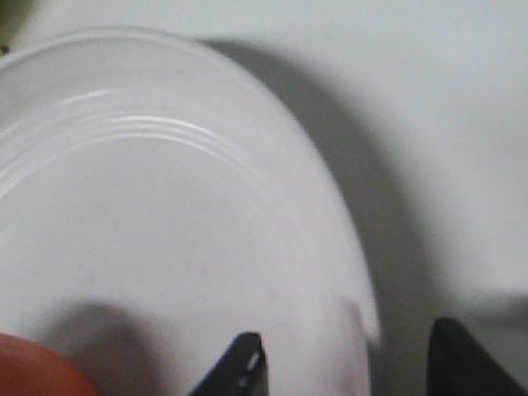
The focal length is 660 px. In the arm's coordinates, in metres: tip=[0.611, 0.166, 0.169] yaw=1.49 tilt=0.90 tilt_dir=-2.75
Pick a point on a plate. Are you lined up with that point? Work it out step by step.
Plate: pixel (128, 209)
Going straight down, the gripper lands at: (385, 382)
Error right in the picture ≈ -0.073 m
Error up in the picture ≈ 0.052 m
Picture right, in the arm's axes = (cos(yaw), sin(yaw)) = (cos(1.49), sin(1.49)) = (0.081, 0.997)
Picture up, in the arm's axes = (-sin(yaw), cos(yaw)) = (-0.997, 0.081)
Move = error right × picture right + error up × picture up = -0.073 × (0.081, 0.997) + 0.052 × (-0.997, 0.081) = (-0.058, -0.069) m
Goal = tip + move = (0.611, 0.166) + (-0.058, -0.069) = (0.553, 0.097) m
Distance to move = √((-0.058)² + (-0.069)²) = 0.090 m
Lined up (within 0.02 m)? 0.090 ≥ 0.02, so no
